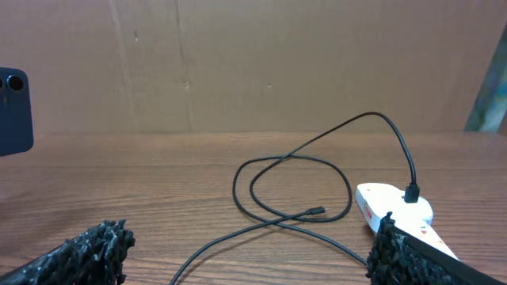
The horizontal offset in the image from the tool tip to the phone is 0.209 m left.
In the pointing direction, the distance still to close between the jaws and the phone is 0.137 m.
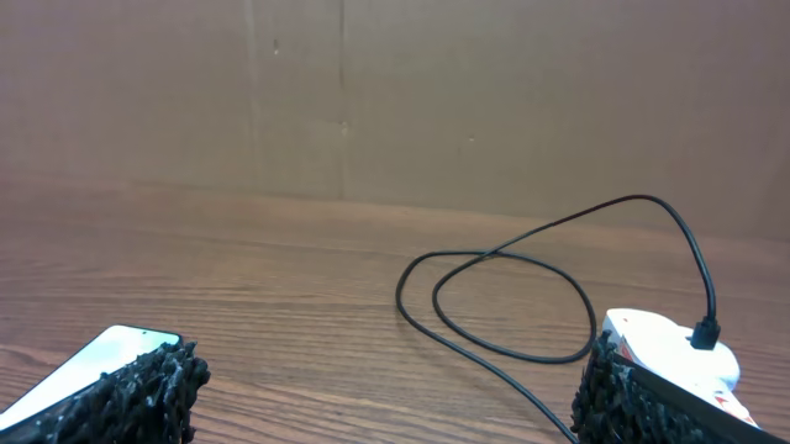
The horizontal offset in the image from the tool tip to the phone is 0.230 m left.
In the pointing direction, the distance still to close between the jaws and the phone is 0.189 m.
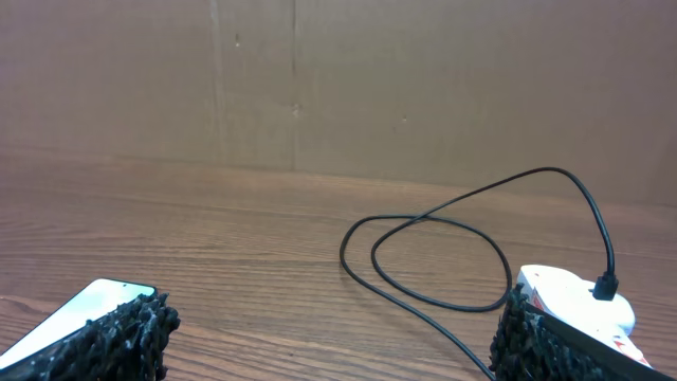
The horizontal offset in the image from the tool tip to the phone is 0.228 m left.
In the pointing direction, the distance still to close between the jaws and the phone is 0.191 m.
